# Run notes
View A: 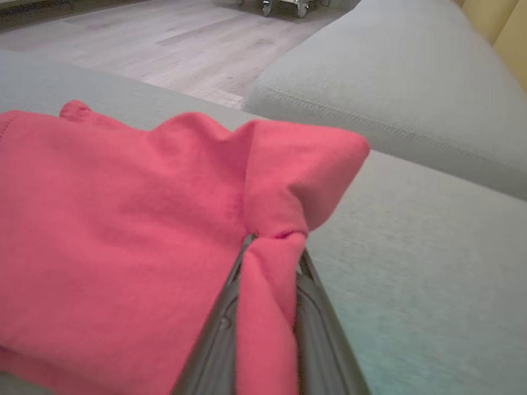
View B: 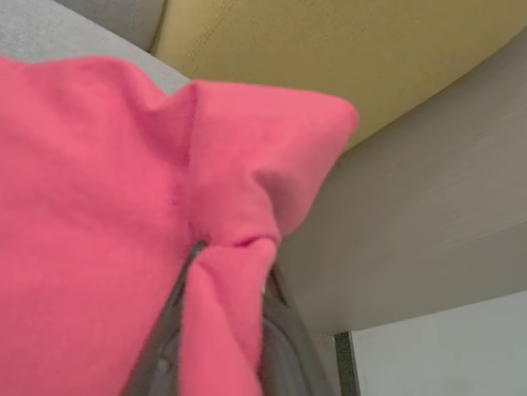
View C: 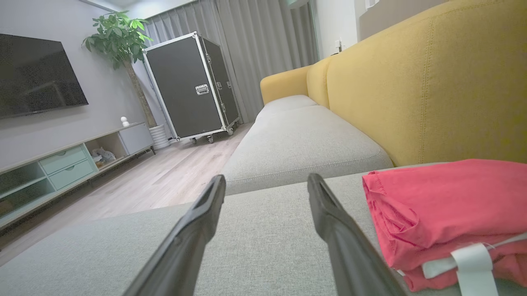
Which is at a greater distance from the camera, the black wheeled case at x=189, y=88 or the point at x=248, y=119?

The point at x=248, y=119

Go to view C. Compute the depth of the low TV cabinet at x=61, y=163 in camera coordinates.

68.9 inches

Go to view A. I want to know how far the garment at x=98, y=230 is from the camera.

3.9 inches

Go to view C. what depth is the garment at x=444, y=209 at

7.6 inches

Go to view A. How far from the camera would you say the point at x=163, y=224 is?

4.0 inches

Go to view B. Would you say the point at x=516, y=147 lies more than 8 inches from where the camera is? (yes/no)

Yes

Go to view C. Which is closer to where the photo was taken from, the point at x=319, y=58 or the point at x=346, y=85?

The point at x=346, y=85

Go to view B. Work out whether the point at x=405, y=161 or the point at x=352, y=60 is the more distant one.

The point at x=405, y=161

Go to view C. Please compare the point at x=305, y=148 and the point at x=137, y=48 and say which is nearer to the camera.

The point at x=305, y=148

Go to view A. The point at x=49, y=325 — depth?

3.1 inches

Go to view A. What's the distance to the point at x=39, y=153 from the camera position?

4.9 inches

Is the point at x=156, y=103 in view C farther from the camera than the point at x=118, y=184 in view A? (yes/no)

Yes

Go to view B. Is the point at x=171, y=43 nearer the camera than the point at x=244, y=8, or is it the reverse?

The point at x=244, y=8

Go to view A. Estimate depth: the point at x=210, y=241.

4.0 inches

